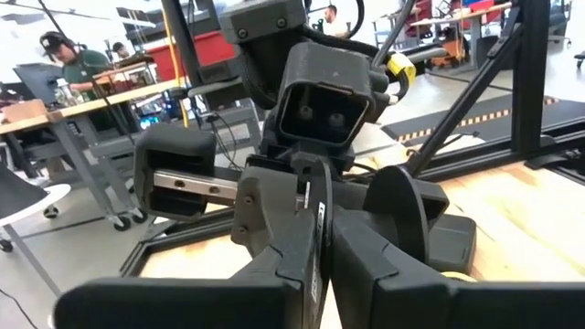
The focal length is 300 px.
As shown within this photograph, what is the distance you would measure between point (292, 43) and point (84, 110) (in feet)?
7.55

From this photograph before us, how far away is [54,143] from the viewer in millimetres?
2607

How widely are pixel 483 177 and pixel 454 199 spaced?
8.8cm

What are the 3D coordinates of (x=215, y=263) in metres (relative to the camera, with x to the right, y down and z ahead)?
(-0.132, 0.160, 0.490)

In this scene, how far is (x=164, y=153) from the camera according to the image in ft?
0.53

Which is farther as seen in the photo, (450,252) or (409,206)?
(450,252)

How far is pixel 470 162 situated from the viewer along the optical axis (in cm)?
54.7

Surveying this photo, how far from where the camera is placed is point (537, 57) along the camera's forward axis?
467 mm

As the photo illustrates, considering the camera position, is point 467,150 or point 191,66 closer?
point 467,150

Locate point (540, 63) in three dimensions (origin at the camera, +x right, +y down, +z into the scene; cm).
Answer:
(39.5, -16.7, 47.1)

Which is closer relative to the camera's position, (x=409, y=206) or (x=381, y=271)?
(x=381, y=271)

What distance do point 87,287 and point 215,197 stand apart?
0.15 m

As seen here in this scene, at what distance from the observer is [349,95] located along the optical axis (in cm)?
15.3

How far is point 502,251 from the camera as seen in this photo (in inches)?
14.48

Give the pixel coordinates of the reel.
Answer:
[317,239]

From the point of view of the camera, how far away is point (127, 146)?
7.189 ft

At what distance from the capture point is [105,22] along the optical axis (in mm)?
4425

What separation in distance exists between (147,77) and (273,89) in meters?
2.12
